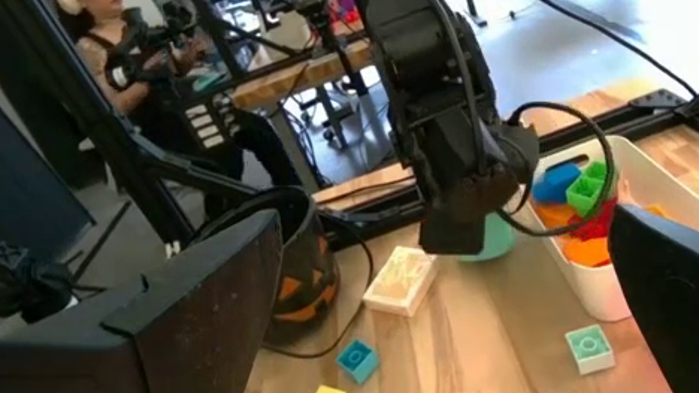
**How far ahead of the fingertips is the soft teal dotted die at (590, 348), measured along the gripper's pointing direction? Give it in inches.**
9.8in

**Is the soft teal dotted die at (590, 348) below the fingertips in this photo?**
yes

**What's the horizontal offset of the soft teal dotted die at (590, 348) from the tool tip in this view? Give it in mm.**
right: 149mm

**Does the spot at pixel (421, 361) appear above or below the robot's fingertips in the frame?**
below

